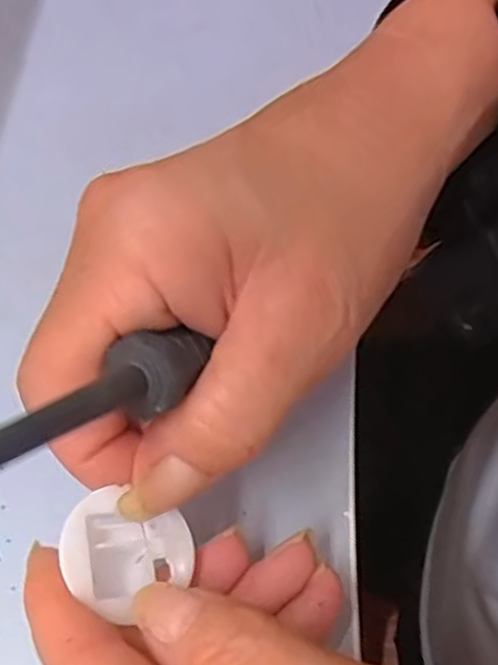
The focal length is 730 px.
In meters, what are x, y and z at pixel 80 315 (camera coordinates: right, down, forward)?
(-0.035, -0.002, 0.154)

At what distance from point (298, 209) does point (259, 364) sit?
0.033m

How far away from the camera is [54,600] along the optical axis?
0.489ft

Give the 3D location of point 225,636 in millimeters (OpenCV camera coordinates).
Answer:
(-5, 61, 136)

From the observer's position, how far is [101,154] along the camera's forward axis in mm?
312

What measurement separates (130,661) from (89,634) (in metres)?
0.011

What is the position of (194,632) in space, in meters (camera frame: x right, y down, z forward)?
(-0.011, 0.062, 0.141)

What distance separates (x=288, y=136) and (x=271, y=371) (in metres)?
0.050

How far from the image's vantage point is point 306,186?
165 mm

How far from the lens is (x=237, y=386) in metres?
0.157

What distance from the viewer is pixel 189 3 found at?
0.351 meters

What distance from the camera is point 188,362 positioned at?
0.161 metres

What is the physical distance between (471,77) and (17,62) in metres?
0.208

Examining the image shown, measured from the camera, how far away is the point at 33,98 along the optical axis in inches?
12.57

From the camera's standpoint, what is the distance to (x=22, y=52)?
1.090 ft

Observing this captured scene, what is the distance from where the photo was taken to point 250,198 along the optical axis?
0.160 meters
